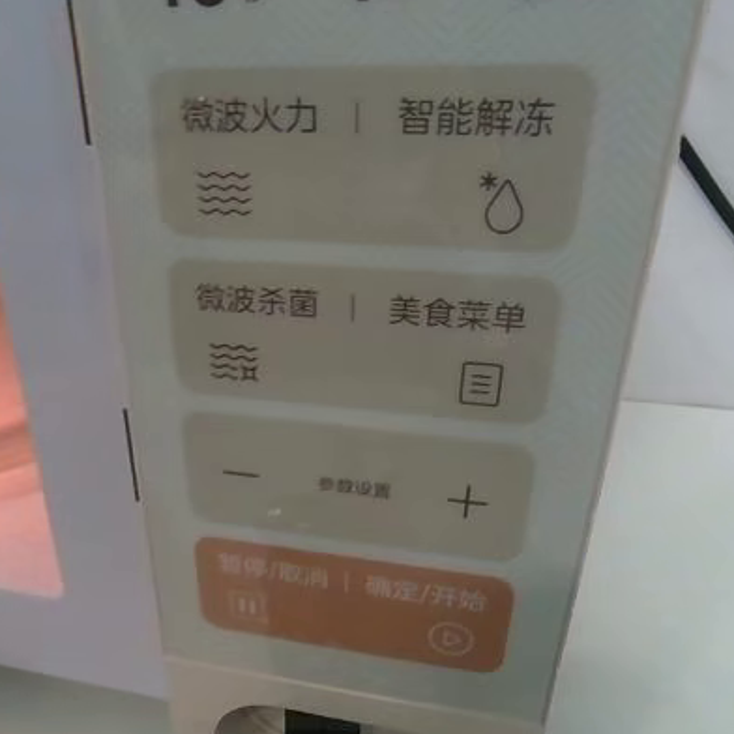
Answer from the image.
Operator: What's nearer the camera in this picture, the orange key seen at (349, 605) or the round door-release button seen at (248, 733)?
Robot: the orange key
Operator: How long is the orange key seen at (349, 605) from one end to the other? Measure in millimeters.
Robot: 59 mm
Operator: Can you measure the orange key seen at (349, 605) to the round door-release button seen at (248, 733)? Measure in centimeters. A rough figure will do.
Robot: 6 cm
